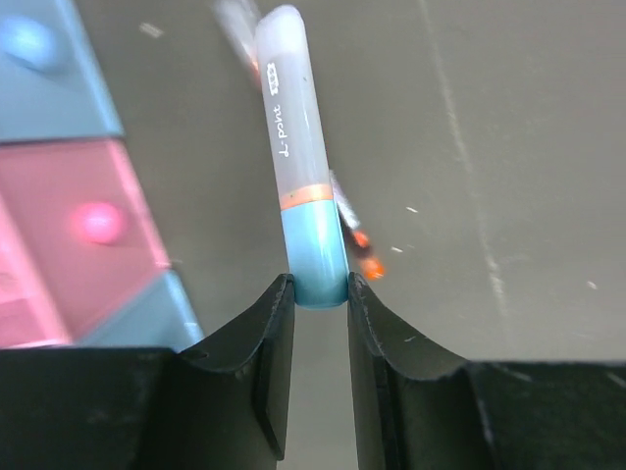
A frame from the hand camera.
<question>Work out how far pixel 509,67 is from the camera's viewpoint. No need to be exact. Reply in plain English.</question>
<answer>Pixel 509,67 sits about 158 millimeters away.</answer>
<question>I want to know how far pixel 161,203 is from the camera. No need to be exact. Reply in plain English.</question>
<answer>Pixel 161,203 sits about 201 millimeters away.</answer>
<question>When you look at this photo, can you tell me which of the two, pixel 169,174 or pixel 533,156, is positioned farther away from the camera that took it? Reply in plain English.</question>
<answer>Pixel 169,174 is further.</answer>
